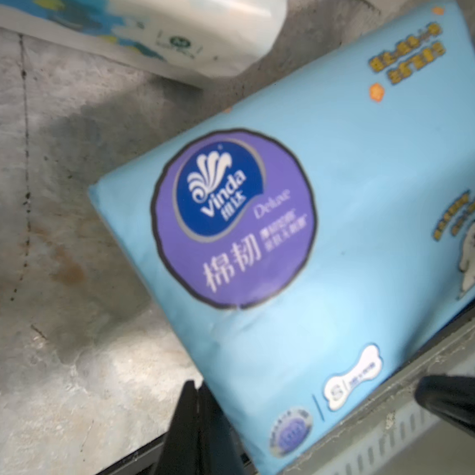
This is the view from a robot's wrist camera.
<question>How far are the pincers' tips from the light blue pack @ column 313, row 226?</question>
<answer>Around 63 mm, I'd say.</answer>
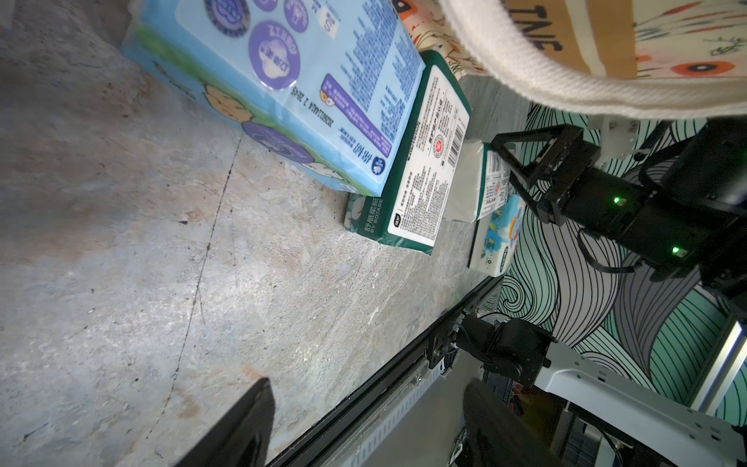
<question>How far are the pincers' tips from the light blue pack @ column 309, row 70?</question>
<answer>Around 130 mm, I'd say.</answer>
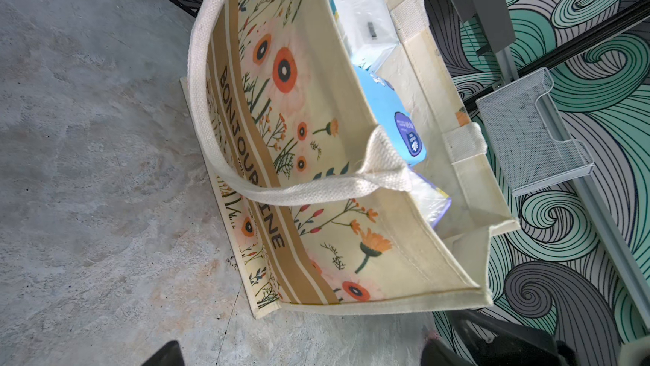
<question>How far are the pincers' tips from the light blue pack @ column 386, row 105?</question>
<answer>Around 213 mm, I'd say.</answer>
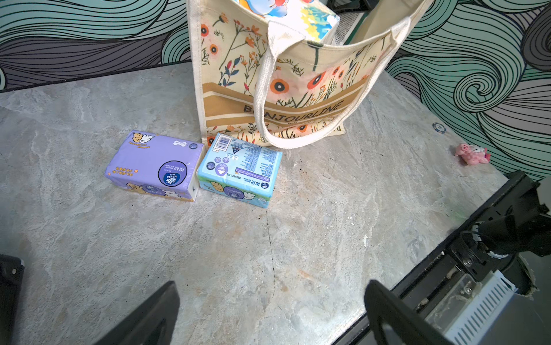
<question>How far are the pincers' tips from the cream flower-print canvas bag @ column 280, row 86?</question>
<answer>Around 265 mm, I'd say.</answer>
